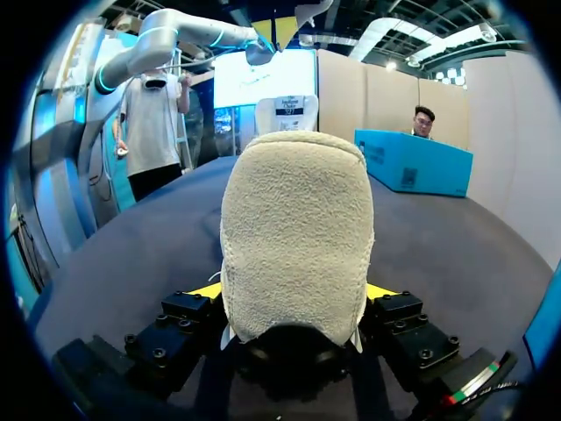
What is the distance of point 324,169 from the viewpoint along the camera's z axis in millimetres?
68

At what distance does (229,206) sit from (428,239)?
0.260 metres

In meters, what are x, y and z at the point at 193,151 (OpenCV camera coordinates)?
(-1.273, -0.823, 2.016)

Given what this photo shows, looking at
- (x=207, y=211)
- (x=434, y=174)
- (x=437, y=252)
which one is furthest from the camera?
(x=434, y=174)

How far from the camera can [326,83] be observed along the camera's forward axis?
1.592 metres

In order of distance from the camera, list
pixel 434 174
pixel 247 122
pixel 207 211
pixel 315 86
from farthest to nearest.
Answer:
pixel 247 122, pixel 315 86, pixel 434 174, pixel 207 211

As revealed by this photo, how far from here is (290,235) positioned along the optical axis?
0.068m

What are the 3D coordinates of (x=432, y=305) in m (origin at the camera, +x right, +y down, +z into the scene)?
(0.126, 0.081, 0.115)

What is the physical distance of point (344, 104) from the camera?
1745 mm

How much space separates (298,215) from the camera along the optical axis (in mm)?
68

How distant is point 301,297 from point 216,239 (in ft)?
0.606

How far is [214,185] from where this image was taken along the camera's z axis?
438mm

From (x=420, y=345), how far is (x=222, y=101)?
2.088 meters

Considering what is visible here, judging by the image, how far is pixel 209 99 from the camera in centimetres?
179.7

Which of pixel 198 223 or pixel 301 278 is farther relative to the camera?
pixel 198 223

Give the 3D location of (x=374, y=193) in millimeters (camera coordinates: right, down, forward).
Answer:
(180, -49, 376)

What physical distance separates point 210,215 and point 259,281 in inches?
9.79

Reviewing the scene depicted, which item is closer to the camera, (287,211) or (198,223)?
(287,211)

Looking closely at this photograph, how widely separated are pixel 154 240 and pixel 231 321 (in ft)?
0.720

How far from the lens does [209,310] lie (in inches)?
3.08

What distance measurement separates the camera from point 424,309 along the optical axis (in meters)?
0.115

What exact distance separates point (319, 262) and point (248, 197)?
3.7 cm
